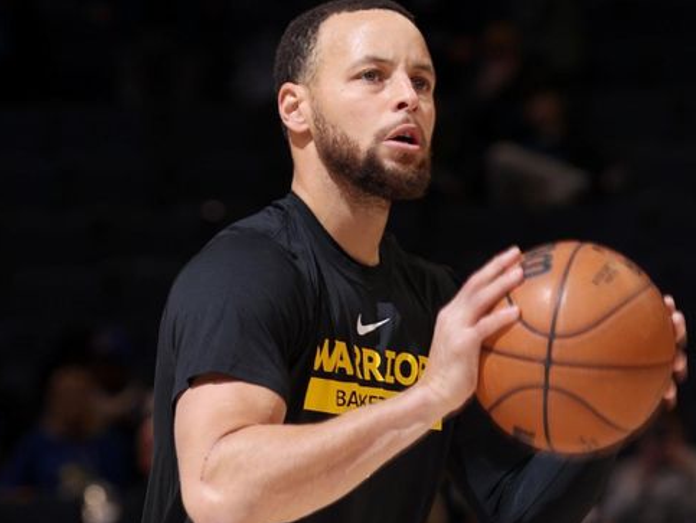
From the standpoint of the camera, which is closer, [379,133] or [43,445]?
[379,133]

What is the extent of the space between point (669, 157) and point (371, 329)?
16.5m

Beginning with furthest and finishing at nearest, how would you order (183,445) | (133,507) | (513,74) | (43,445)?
1. (513,74)
2. (43,445)
3. (133,507)
4. (183,445)

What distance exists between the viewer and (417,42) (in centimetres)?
655

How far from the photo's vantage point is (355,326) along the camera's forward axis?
254 inches

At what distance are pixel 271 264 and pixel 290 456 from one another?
0.67m

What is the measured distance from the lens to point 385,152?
637cm

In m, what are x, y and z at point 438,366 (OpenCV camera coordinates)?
(0.15, 0.17, 5.77)

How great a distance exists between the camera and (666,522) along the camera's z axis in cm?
1711

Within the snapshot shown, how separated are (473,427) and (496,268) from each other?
1193 millimetres

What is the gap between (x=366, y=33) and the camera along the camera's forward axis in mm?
6487

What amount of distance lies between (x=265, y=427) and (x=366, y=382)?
0.71m

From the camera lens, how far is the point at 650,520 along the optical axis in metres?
17.1

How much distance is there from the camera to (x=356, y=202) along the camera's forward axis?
21.6 feet

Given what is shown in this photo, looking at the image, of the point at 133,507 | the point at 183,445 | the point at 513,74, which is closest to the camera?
the point at 183,445

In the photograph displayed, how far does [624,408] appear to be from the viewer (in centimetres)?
623

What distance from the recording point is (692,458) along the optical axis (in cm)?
1717

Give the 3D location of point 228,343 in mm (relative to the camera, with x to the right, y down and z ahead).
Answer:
(-197, 135, 5891)

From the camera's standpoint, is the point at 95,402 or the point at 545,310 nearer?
the point at 545,310

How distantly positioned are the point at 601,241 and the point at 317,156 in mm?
14220

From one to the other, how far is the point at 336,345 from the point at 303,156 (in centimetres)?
49

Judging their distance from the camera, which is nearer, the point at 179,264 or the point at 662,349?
the point at 662,349

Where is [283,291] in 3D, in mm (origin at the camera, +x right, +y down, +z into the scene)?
(-112, 52, 6148)
